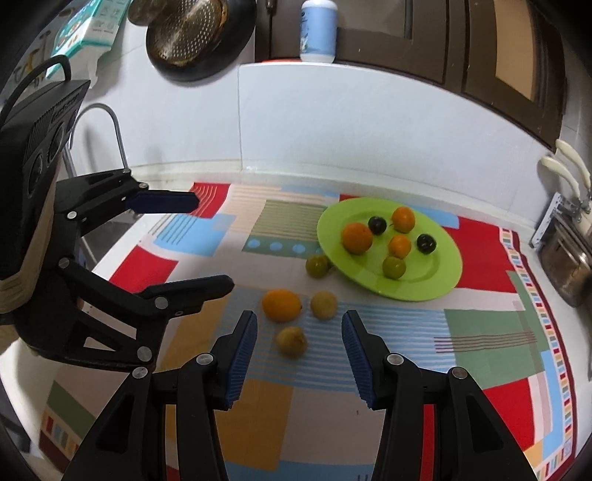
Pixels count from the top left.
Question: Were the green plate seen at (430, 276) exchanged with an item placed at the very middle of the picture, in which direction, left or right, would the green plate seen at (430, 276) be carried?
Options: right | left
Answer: left

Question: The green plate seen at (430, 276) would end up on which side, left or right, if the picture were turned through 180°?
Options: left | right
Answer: left

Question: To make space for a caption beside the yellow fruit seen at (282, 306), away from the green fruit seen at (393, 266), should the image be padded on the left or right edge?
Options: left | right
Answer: left

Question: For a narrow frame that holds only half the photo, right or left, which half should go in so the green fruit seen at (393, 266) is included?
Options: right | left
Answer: right

